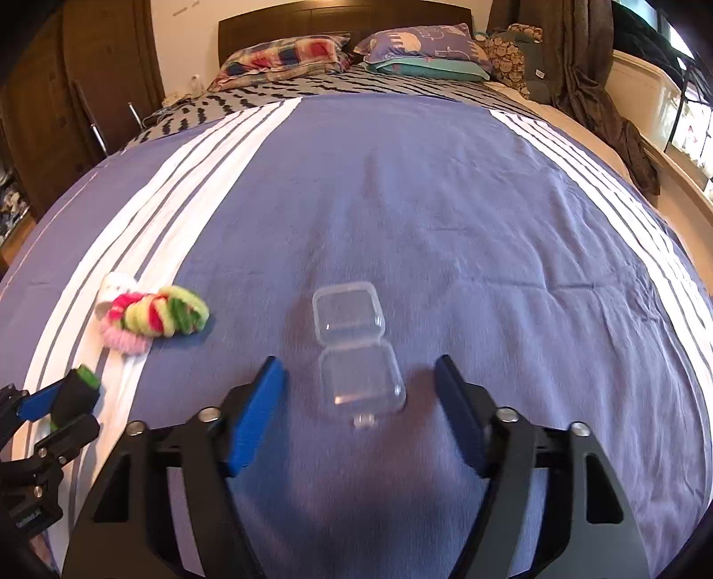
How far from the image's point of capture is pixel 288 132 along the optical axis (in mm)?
350

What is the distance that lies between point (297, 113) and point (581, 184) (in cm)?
49.7

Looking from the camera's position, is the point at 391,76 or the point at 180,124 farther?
the point at 391,76

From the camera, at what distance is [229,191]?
0.792ft

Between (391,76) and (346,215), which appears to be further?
(391,76)

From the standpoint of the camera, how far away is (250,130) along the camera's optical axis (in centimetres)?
38.8

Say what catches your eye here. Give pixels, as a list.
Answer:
- spool [75,392]
- dark headboard [338,19]
- open clear plastic box [354,351]
- wooden wardrobe [103,75]

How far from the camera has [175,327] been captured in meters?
0.127

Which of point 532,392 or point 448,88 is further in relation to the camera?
point 448,88

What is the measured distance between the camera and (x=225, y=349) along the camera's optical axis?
13.2cm

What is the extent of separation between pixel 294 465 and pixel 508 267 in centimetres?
17.4

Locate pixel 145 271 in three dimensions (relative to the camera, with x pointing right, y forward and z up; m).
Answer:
(-0.171, 0.175, 0.018)

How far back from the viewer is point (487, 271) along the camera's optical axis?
6.51 inches

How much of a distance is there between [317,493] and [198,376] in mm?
84

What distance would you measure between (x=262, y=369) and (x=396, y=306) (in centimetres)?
7.6

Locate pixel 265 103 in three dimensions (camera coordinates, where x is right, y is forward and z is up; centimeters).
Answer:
(-25.1, 60.2, 53.1)

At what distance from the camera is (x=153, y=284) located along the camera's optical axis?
0.541 feet

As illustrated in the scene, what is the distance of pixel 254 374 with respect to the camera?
12.2 cm
